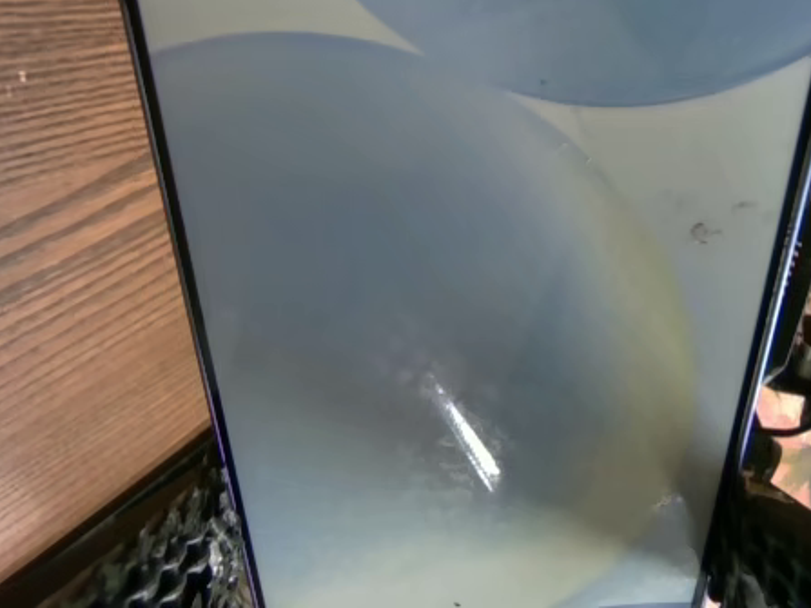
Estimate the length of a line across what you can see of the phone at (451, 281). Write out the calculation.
Physical size ~ 7.7 cm
Opposite edges: (182, 281), (782, 281)
Apparent size = 782 - 182 = 600 px
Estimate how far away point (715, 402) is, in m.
0.082
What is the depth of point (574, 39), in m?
0.063
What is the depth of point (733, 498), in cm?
8.6
